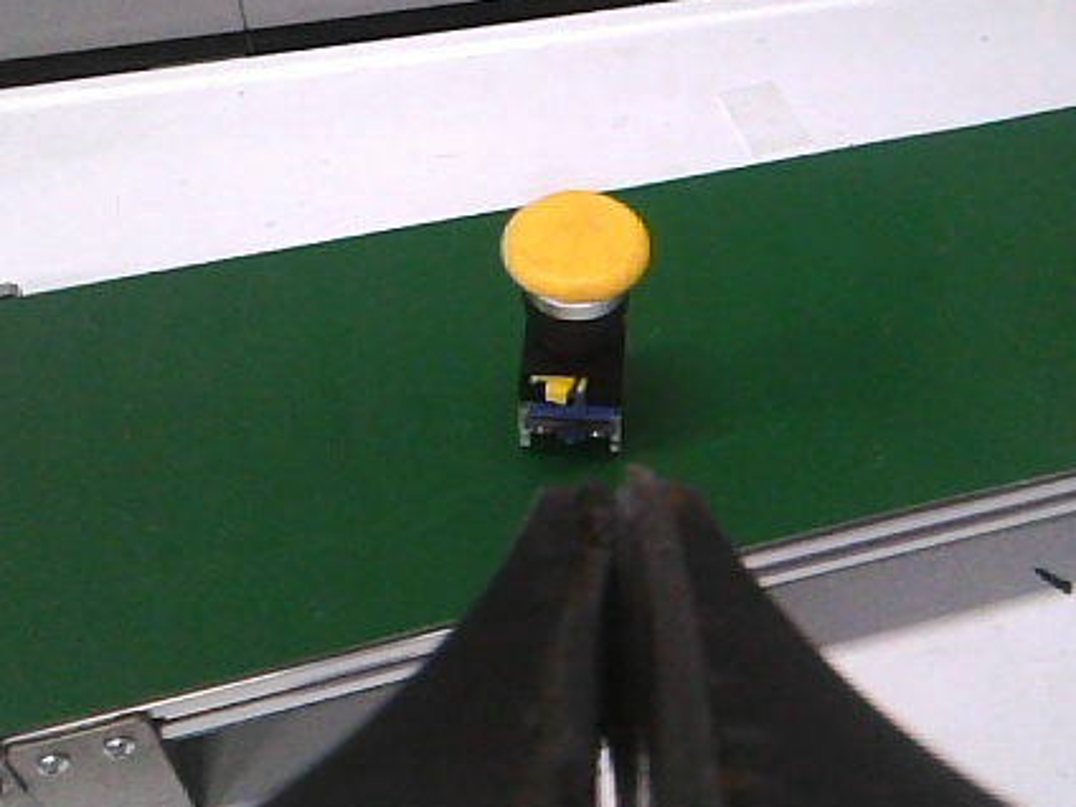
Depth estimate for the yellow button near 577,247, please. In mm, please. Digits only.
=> 314
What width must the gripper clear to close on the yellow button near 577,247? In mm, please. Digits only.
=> 37
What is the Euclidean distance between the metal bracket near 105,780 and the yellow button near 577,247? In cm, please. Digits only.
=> 18.3
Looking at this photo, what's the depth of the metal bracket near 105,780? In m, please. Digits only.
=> 0.322
